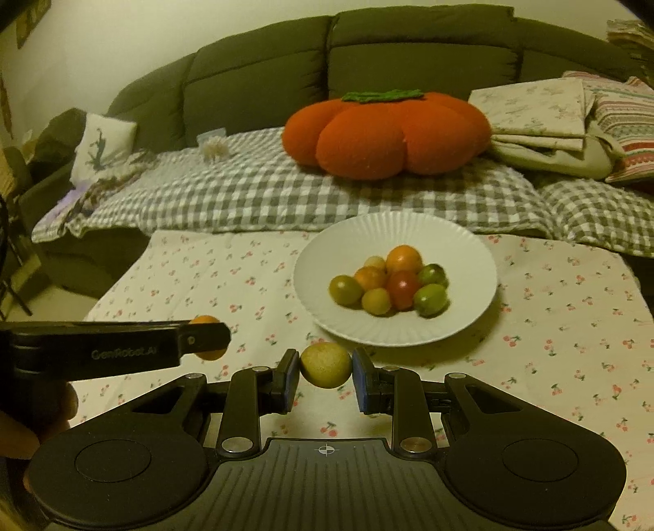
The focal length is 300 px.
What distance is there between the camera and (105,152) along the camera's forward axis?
954mm

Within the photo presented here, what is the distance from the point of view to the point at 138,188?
66.8cm

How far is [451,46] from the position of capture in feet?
2.00

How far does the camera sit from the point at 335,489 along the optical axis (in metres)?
0.04

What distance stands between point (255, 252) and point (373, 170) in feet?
0.66

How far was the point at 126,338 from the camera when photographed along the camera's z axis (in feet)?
0.33

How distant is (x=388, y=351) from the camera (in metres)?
0.27

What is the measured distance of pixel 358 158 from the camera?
0.38 m

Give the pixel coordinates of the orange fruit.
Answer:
(206, 355)

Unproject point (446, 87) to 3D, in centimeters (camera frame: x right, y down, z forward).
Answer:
(32.4, -53.3, 66.6)

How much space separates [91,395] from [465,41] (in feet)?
3.58

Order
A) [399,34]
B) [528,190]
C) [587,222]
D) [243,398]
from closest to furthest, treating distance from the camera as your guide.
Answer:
[243,398] → [587,222] → [528,190] → [399,34]

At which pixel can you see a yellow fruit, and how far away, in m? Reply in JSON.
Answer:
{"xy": [325, 364], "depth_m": 0.129}

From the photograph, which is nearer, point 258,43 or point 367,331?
point 367,331

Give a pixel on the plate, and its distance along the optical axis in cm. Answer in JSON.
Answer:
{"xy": [469, 253], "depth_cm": 30.6}

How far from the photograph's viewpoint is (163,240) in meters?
0.49

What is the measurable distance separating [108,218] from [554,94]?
1.05 metres

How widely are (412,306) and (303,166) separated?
1.064ft

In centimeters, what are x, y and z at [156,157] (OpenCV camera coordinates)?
(-62.7, -45.9, 92.4)

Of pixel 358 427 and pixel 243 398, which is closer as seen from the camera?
pixel 243 398
